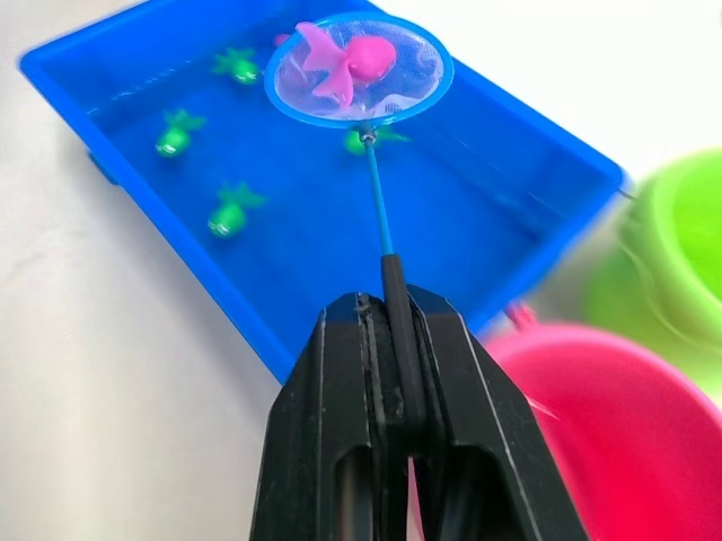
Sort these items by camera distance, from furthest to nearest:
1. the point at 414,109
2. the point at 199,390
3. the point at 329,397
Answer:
the point at 199,390 → the point at 414,109 → the point at 329,397

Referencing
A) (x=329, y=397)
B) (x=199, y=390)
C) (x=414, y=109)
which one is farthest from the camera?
(x=199, y=390)

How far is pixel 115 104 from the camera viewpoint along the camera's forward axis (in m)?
0.295

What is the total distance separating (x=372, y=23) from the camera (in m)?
0.191

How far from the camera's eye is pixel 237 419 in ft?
0.777

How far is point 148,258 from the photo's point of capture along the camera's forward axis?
0.919 ft

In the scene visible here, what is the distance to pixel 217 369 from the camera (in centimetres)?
24.9

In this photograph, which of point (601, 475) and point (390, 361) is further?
point (601, 475)

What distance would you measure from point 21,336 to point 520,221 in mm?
313

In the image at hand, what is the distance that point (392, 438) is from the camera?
0.060 meters

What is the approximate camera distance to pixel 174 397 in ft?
0.801

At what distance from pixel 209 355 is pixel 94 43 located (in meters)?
0.204

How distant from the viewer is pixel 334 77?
0.586 feet

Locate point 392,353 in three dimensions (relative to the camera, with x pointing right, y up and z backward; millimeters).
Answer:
(5, -14, -70)

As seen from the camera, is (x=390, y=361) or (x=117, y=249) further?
(x=117, y=249)

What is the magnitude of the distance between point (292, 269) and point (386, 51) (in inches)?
5.11

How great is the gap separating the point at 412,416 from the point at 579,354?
0.454 ft

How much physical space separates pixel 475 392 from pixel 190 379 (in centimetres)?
22.3

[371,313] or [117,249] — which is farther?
[117,249]

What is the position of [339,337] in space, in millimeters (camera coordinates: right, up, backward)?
(-3, -11, -69)

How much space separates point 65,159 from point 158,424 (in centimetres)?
21.2

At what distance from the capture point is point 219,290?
0.193 m

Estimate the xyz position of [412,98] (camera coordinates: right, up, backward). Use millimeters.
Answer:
(20, 66, -173)
